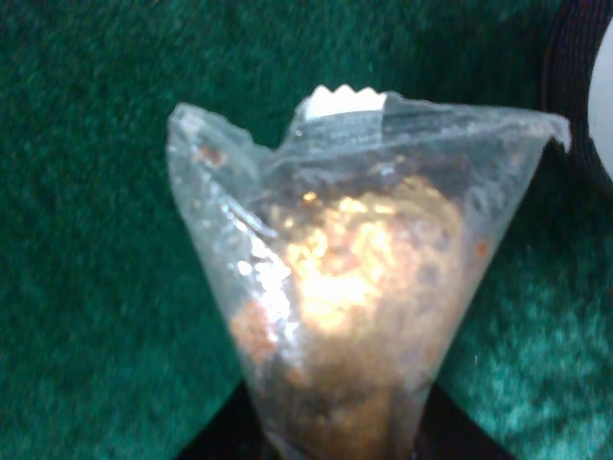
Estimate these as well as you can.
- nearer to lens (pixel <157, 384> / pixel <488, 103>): pixel <488, 103>
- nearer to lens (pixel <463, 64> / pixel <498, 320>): pixel <463, 64>
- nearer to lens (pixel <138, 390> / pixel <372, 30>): pixel <372, 30>
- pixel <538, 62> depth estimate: 166 mm
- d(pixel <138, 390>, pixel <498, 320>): 125 mm
